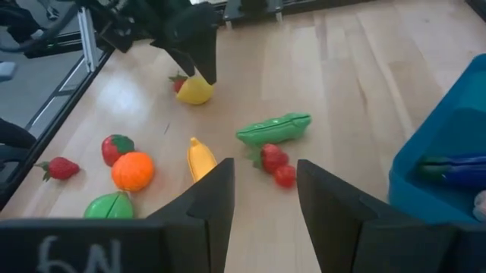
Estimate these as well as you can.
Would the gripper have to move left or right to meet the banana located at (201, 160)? left
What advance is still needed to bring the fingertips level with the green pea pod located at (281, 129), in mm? 193 mm
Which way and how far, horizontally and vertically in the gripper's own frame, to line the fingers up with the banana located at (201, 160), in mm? left by 59 mm / down by 74 mm
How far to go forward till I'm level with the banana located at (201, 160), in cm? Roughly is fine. 17 cm
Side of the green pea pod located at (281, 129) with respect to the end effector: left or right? right
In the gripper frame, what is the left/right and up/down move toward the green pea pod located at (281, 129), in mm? right by 36 mm / down by 43 mm
